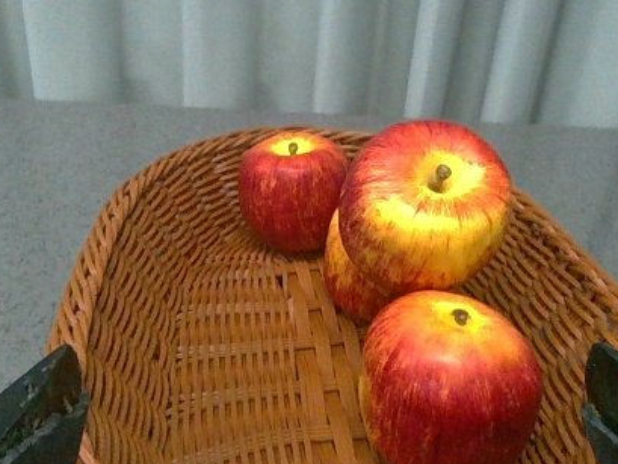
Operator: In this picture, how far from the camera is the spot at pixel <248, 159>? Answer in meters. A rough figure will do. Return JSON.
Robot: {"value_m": 0.36}
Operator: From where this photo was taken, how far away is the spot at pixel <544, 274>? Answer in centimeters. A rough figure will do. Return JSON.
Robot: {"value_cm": 31}
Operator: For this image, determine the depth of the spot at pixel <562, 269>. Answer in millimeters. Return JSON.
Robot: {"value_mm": 303}
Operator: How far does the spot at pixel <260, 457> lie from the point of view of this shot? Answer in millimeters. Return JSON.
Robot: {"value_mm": 249}
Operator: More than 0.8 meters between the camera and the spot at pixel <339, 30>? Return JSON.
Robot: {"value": false}
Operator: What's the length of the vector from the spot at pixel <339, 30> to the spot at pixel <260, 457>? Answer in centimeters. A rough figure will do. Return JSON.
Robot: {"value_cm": 47}
